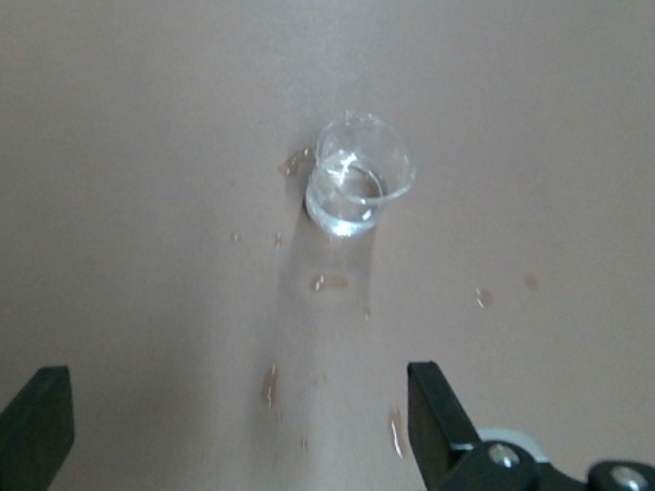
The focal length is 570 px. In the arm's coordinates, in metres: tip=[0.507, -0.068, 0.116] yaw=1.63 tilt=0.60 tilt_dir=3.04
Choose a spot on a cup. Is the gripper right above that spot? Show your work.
Cup: at (362, 169)
Where the gripper would land: (228, 404)
Gap right in the image: about 0.076 m
Gap up in the image: about 0.130 m
Image right, in the arm's axes = (cos(yaw), sin(yaw)) = (cos(1.63), sin(1.63)) = (-0.059, 0.998)
Image up, in the arm's axes = (-sin(yaw), cos(yaw)) = (-0.998, -0.059)
Move = gap right * image right + gap up * image up = 0.076 * (-0.059, 0.998) + 0.130 * (-0.998, -0.059) = (-0.134, 0.068) m
Goal = tip + move = (0.507, -0.068) + (-0.134, 0.068) = (0.373, 0.000) m
Distance to move = sqrt((-0.134)^2 + 0.068^2) = 0.150 m
Lined up (within 0.02 m)? 0.150 >= 0.02, so no
